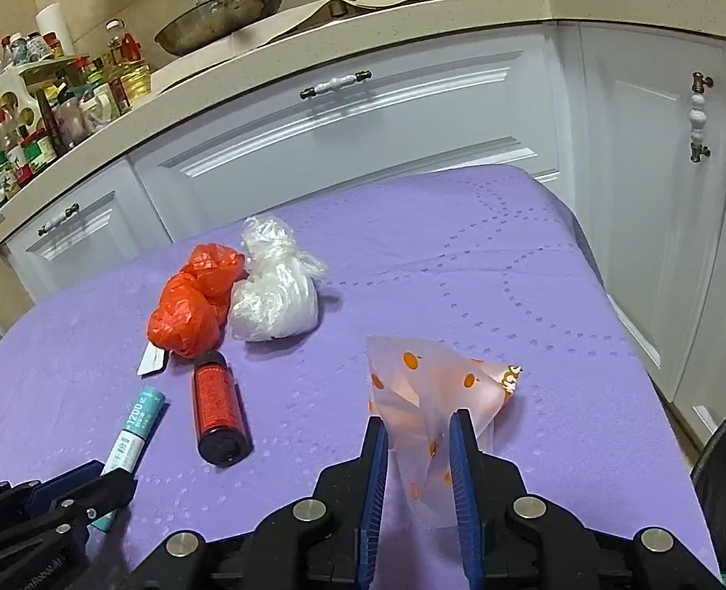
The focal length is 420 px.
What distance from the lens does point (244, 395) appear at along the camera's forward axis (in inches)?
8.31

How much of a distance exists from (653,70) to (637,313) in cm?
46.8

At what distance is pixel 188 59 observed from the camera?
72.4 cm

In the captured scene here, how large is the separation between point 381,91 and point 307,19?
190 mm

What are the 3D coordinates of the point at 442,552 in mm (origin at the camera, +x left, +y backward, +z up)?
(-24, -117, -85)

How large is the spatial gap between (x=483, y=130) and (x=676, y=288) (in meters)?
0.442

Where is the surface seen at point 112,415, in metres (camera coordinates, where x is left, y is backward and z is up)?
(0.172, -0.239, -0.076)

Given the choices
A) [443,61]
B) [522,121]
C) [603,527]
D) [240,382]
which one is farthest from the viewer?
[522,121]

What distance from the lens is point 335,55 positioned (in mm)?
602

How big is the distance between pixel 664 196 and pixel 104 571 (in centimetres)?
74.0

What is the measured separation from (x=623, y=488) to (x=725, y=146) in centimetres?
47.5

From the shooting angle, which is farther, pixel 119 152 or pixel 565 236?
pixel 119 152

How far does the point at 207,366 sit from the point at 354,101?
1.927 feet

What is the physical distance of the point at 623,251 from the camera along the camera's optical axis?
67.9cm

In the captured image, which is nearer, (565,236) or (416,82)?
(565,236)

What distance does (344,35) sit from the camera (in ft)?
1.917

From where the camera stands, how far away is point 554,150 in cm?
74.6

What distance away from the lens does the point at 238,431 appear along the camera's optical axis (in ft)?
0.570

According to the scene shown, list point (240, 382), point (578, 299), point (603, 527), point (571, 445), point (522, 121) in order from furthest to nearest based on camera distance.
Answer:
point (522, 121), point (240, 382), point (578, 299), point (571, 445), point (603, 527)

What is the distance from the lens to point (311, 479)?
15.8 centimetres

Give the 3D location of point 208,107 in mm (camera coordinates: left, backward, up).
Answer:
(270, -632, 319)

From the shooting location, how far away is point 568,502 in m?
0.116

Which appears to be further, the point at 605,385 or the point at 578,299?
the point at 578,299
